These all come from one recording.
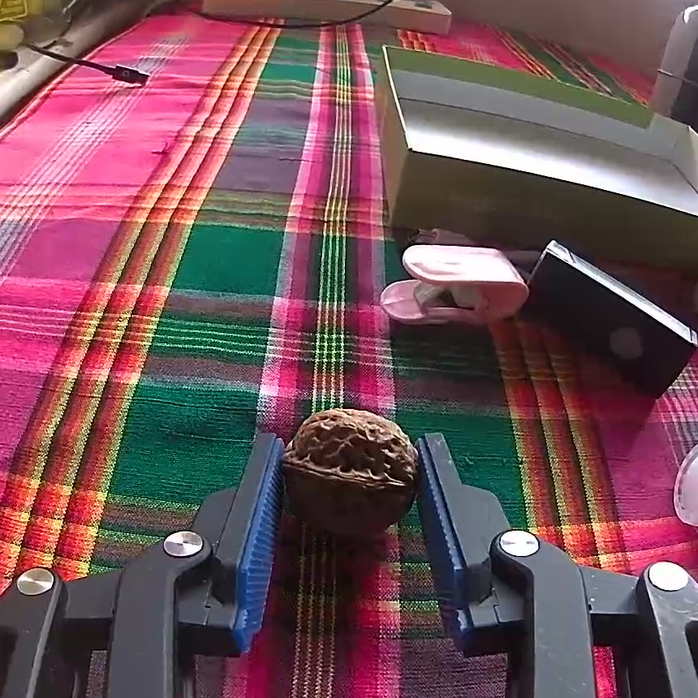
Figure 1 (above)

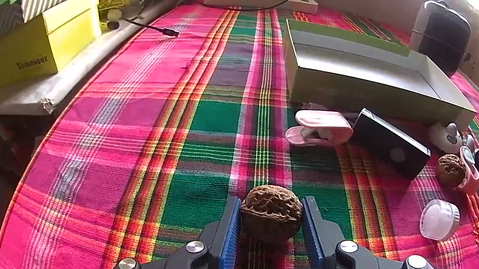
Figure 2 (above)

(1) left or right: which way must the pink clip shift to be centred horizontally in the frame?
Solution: left
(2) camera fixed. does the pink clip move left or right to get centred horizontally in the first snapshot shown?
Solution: left
